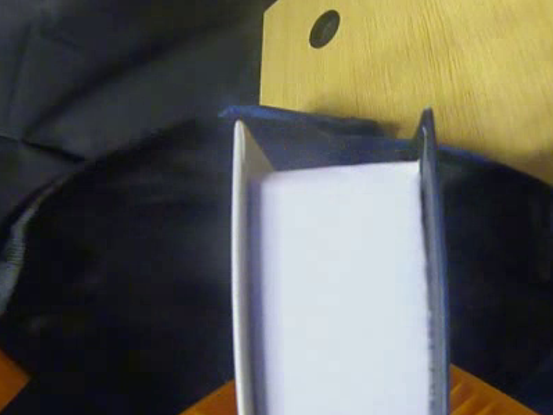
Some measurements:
**The spot at (372, 29) is how far from the spot at (549, 138)? [mm]**
249

**Need depth of the spot at (549, 138) from the camera. [mm]**
255

**For my depth test, please say which of the spot at (372, 29) and the spot at (412, 331) is the farther object.**
spot at (372, 29)

**Give me the range from the camera to the spot at (343, 96). [mm]**
447

**What is the true 3D distance from the spot at (343, 96) to the spot at (412, 331)? [mm]**
397

